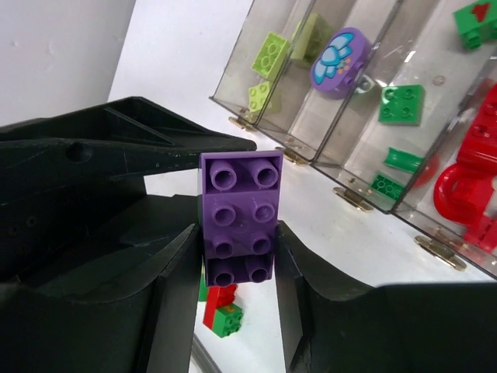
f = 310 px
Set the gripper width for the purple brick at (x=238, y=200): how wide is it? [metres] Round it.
0.03 m
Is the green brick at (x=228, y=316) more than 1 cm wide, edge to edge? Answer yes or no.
yes
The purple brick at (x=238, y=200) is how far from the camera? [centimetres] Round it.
12 cm
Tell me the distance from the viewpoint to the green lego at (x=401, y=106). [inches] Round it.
11 in
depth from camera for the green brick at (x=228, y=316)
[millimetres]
388 mm
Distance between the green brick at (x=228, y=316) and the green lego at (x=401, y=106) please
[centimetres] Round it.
31 cm
